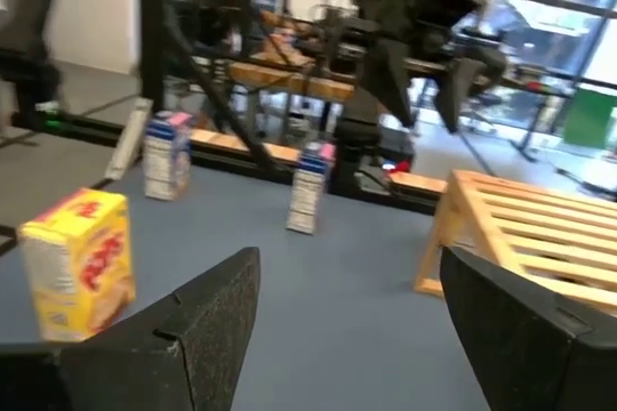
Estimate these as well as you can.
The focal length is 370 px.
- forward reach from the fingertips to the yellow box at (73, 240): 147 millimeters
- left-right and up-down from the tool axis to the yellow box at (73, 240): 195 millimeters to the left; 67 millimeters down
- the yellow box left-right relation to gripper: left
